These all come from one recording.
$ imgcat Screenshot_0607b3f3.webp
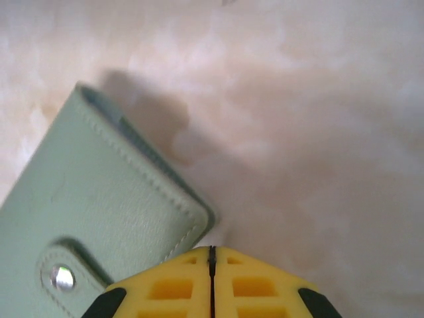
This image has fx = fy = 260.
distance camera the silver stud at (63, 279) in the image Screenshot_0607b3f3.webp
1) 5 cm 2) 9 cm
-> 2
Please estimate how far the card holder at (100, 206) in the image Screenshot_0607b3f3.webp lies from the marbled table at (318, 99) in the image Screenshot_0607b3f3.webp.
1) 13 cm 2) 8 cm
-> 2
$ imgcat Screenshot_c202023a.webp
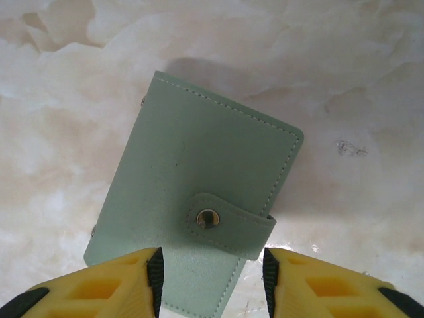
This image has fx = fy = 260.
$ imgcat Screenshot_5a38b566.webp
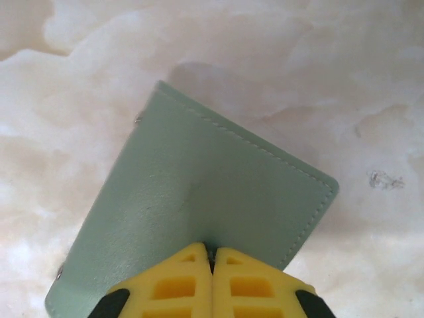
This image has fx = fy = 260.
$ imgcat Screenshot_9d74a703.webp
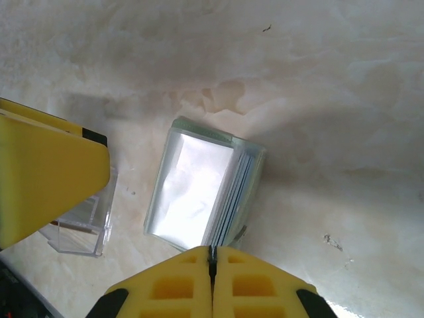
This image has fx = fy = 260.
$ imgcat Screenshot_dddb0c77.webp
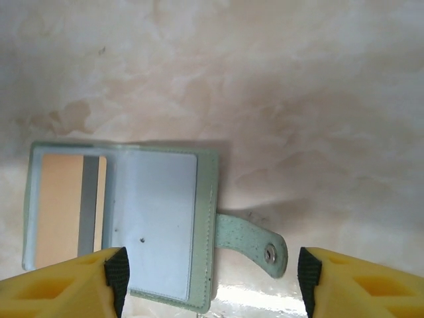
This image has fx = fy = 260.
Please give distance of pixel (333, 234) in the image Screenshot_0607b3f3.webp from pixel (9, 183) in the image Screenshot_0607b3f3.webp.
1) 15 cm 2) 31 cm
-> 1
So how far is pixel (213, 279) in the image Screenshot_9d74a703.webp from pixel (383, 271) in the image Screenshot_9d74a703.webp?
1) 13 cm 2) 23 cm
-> 1
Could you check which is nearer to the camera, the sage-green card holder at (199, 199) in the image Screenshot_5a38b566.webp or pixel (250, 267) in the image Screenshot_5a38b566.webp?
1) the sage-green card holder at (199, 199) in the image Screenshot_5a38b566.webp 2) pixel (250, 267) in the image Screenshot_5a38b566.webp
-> 2
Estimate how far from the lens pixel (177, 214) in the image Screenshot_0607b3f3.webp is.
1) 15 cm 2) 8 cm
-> 2
